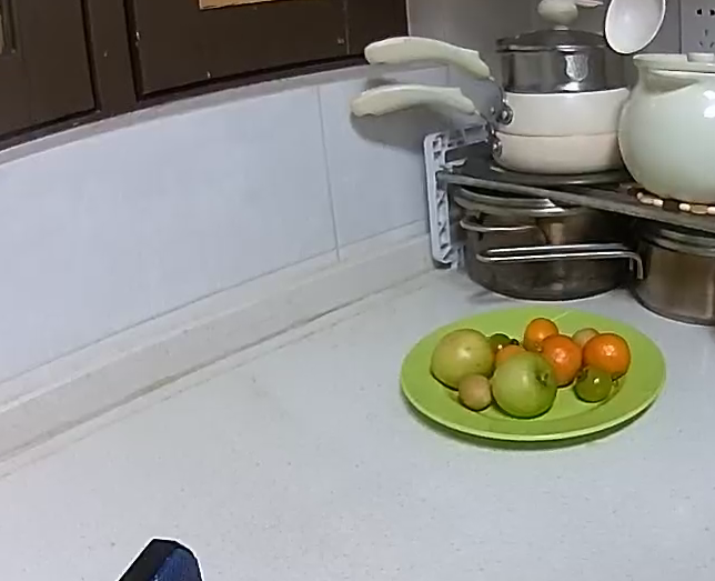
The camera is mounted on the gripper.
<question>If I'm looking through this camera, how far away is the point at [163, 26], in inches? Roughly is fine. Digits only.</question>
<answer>26</answer>
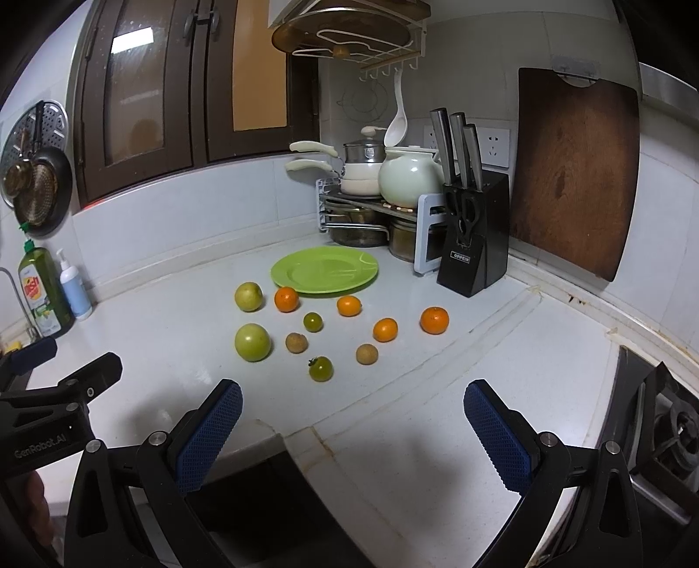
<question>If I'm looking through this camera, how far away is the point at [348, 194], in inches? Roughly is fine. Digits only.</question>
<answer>26</answer>
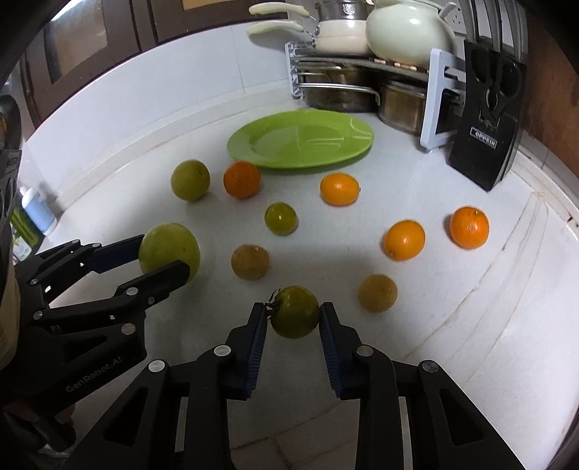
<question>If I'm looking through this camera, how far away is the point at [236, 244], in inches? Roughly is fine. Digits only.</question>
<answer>8</answer>
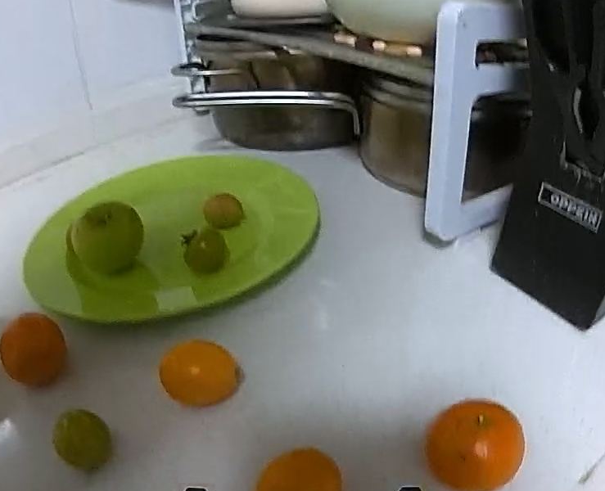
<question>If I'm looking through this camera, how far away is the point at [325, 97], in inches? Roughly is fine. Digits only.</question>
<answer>18</answer>
